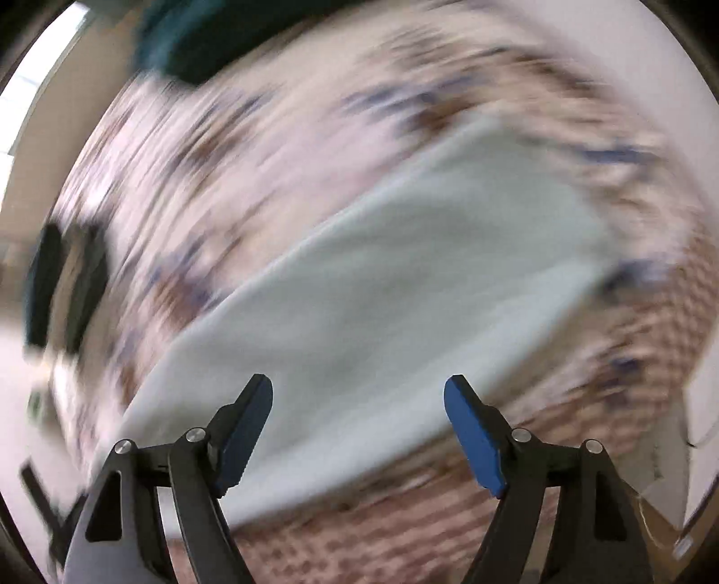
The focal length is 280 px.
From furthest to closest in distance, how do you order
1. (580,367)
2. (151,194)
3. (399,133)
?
1. (151,194)
2. (399,133)
3. (580,367)

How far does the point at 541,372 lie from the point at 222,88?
0.551 meters

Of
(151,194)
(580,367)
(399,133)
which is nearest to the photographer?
(580,367)

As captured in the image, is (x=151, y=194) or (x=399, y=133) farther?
(x=151, y=194)

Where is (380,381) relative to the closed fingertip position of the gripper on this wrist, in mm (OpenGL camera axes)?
(13, -21, -65)

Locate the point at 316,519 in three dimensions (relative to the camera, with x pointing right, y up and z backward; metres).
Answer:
(-0.044, -0.217, -0.209)

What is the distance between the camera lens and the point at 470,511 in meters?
0.174

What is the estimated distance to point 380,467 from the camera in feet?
0.630

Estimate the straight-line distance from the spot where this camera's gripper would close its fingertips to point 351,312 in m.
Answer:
0.078

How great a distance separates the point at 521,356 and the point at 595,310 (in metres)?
0.080

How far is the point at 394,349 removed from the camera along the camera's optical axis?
0.193 m

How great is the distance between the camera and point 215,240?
251 mm

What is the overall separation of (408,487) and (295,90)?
0.433 metres

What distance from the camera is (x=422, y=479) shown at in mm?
192

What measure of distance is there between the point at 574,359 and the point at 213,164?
0.416 meters

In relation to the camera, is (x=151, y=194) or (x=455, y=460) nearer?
(x=455, y=460)

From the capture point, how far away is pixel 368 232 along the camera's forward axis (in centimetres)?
19.8

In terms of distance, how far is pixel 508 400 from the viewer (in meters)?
0.175

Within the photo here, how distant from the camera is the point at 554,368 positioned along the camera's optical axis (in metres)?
0.169

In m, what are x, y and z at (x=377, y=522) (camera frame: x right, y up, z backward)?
(0.015, -0.204, -0.194)

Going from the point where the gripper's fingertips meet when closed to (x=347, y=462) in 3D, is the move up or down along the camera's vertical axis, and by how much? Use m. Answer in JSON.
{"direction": "down", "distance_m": 0.092}

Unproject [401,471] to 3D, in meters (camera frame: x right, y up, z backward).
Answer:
(0.033, -0.139, -0.194)

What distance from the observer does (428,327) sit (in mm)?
188

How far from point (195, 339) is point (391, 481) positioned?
0.705 ft

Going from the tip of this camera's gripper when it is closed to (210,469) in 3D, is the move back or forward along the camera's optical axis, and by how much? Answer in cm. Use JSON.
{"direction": "back", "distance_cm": 6.9}

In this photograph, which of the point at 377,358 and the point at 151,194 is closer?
the point at 377,358

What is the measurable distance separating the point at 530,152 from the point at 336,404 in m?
0.268
